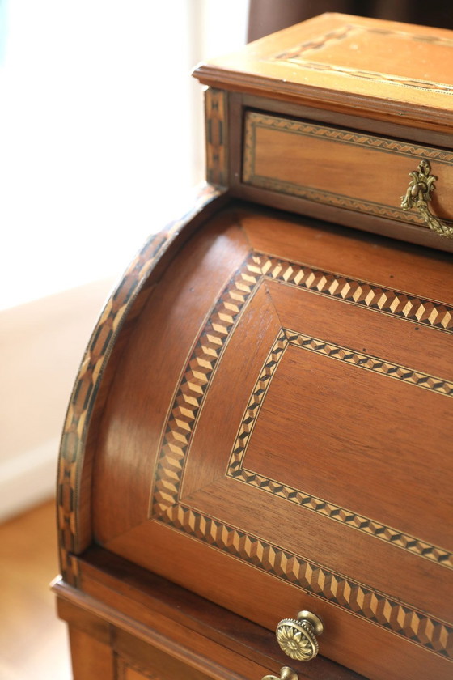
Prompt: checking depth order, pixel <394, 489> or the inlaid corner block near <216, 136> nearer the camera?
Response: pixel <394, 489>

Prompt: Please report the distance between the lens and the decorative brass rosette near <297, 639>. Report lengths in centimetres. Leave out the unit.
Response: 79.8

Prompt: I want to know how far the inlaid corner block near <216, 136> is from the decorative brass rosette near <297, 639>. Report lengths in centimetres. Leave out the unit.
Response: 39.6

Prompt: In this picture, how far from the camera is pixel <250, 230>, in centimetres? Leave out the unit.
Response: 89.6

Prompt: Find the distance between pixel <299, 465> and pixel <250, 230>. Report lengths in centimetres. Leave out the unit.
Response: 20.3

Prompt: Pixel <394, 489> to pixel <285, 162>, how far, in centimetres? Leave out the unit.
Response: 27.2

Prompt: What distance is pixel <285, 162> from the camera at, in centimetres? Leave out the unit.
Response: 87.7

